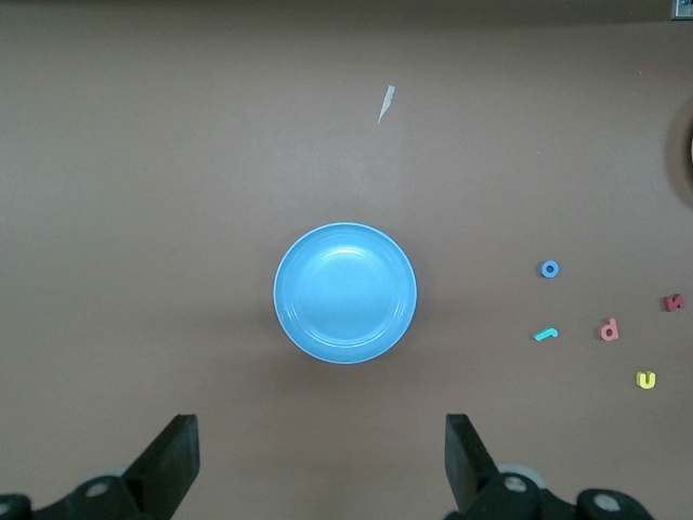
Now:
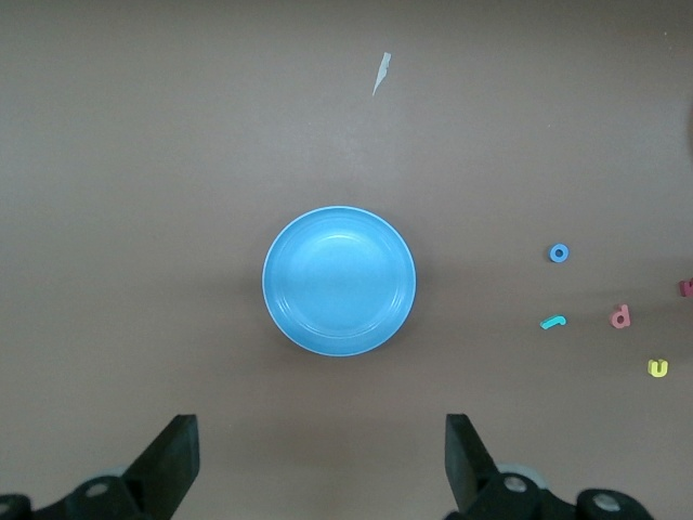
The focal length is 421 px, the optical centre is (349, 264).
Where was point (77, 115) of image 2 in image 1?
[107, 137]
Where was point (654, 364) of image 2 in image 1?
[642, 376]
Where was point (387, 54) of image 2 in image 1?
[391, 87]
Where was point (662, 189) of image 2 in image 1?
[643, 210]
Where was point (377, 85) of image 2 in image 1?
[382, 114]
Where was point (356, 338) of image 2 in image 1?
[360, 347]
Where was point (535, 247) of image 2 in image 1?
[527, 263]
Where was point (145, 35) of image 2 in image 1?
[173, 67]
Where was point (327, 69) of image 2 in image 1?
[337, 99]
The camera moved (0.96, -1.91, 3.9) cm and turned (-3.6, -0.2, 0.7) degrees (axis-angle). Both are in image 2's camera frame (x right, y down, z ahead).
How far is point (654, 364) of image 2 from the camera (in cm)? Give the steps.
Same point in image 1: (642, 376)
Lens distortion: small
With the camera's turn undone = (642, 376) rotated by (3.6, 0.2, -0.7) degrees = (641, 345)
Parallax in y = 345 - 364 = -19 px
Pixels from centre = 345 - 264 = 81 px
Depth = (focal length * move down - pixels from centre * move ahead) / parallax = (421 * (-1.91) - 81 * 3.9) / (-19) = (-804.11 - 315.9) / (-19) = -1120.01 / (-19) = 58.9 cm
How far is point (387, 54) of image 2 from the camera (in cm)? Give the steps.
Same point in image 1: (391, 87)
Lens distortion: small
With the camera's turn undone = (391, 87) rotated by (3.6, 0.2, -0.7) degrees = (391, 54)
Parallax in x = 391 - 387 = 4 px, too small to triangulate
Estimated depth ~ 52.0 cm
